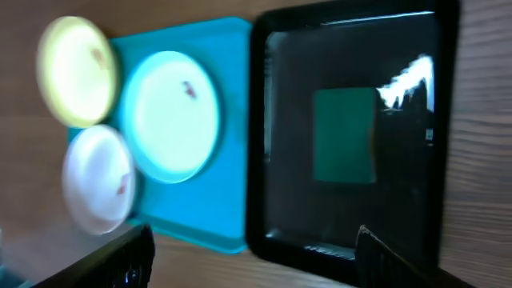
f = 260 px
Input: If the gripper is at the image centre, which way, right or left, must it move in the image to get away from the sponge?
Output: left
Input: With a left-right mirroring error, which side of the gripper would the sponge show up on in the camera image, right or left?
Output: left
